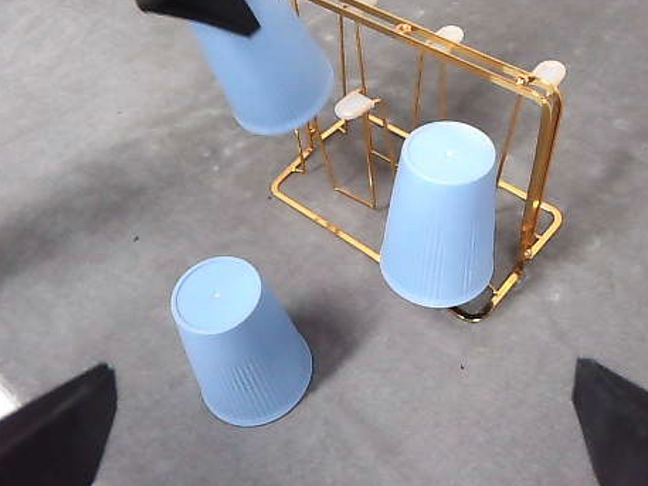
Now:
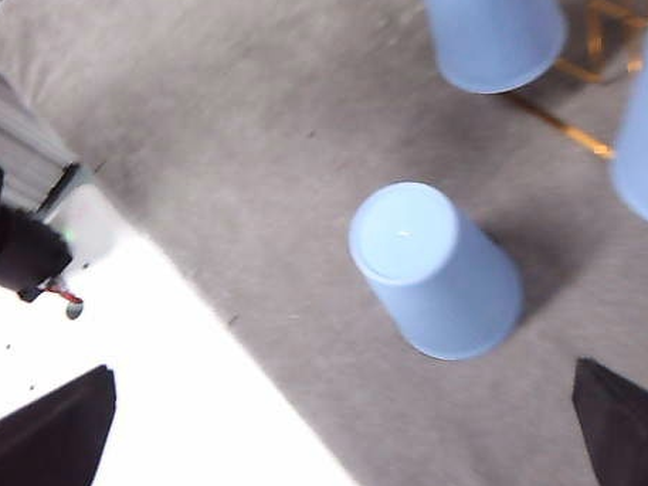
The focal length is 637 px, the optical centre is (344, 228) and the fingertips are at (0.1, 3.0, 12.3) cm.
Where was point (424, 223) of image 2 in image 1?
[234, 285]
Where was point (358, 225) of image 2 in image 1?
[177, 291]
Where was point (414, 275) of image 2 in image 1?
[225, 327]
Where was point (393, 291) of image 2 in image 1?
[204, 342]
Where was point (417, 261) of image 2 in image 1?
[227, 316]
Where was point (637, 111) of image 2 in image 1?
[391, 211]
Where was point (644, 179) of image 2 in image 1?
[398, 262]
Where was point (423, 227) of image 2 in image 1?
[233, 288]
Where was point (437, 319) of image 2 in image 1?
[242, 378]
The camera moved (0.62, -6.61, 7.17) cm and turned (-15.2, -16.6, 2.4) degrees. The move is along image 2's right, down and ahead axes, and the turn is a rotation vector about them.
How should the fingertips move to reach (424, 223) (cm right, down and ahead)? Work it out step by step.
Match in image 1: (234, 285)
Lens distortion: small
With the camera's turn undone = (234, 285) rotated by (15.2, 16.6, -2.4) degrees = (420, 114)
Disparity in y = 114 - 223 = -109 px
Pixels from centre = 114 - 228 = -114 px
Depth = (focal length * move down - pixels from centre * move ahead) / disparity = (637 * (-6.61) - (-114) * 7.17) / (-109) = (-4210.57 - (-817.38)) / (-109) = -3393.19 / (-109) = 31.1 cm
Right of the camera = (x - centre x) * depth / focal length = (424 - 344) * 31.1 / 637 = 3.9 cm
Down from the camera = (y - centre y) * depth / focal length = (223 - 228) * 31.1 / 637 = -0.2 cm
From the fingertips = (right, down, depth) - fingertips = (3.9, -0.2, 31.1) - (0.1, 3.0, 12.3) = (3.8, -3.2, 18.8) cm
Between the fingers? no
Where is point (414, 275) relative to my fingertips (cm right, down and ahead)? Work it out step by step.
Match in image 1: (225, 327)
Lens distortion: small
With the camera's turn undone = (225, 327) rotated by (15.2, 16.6, -2.4) degrees = (413, 157)
Disparity in y = 157 - 275 = -118 px
Pixels from centre = 157 - 228 = -71 px
Depth = (focal length * move down - pixels from centre * move ahead) / disparity = (637 * (-6.61) - (-71) * 7.17) / (-118) = (-4210.57 - (-509.07)) / (-118) = -3701.5 / (-118) = 31.4 cm
Right of the camera = (x - centre x) * depth / focal length = (414 - 344) * 31.4 / 637 = 3.5 cm
Down from the camera = (y - centre y) * depth / focal length = (275 - 228) * 31.4 / 637 = 2.3 cm
From the fingertips = (right, down, depth) - fingertips = (3.5, 2.3, 31.4) - (0.1, 3.0, 12.3) = (3.4, -0.7, 19.1) cm
Between the fingers? no
